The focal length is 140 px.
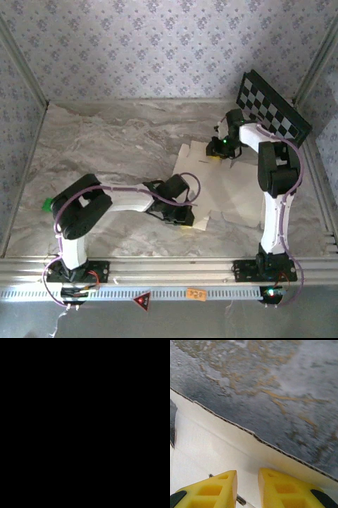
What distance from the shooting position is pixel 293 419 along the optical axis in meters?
0.078

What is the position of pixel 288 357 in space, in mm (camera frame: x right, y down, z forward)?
(18, -35, 72)

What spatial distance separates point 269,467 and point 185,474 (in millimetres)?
101

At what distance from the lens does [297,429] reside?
7.8 cm

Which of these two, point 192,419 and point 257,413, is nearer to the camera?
point 257,413

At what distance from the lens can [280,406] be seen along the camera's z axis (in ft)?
0.260

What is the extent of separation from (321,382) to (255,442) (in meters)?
0.051

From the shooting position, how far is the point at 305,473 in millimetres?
79

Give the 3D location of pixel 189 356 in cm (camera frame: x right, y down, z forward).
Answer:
(-4.9, -5.2, 10.1)

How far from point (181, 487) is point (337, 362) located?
0.182 m

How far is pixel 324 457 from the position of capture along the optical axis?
0.075 m

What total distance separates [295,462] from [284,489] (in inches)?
0.68

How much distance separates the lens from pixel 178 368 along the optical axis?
11.0cm

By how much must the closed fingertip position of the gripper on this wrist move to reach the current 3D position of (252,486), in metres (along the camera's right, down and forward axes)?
(0.002, 0.011, 0.009)

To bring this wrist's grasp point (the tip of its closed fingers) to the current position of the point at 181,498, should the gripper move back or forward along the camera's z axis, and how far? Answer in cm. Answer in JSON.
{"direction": "back", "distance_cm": 3.6}

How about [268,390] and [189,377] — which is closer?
[268,390]

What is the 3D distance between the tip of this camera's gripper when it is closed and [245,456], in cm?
1.3

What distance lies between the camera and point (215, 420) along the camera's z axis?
10.3cm

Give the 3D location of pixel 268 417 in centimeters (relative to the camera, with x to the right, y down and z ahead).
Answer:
(0.9, -0.4, 8.4)

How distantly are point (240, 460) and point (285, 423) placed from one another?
4.4 cm

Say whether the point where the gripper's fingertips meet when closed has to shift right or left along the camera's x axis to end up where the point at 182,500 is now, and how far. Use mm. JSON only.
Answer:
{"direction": "left", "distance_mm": 27}

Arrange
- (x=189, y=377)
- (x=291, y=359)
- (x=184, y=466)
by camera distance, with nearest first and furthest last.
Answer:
1. (x=291, y=359)
2. (x=189, y=377)
3. (x=184, y=466)

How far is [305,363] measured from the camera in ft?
0.226

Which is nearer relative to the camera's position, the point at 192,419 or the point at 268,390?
the point at 268,390

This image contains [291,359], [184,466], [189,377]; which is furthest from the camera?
[184,466]

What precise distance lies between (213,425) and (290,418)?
2.30 inches

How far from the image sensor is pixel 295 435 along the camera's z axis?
80mm
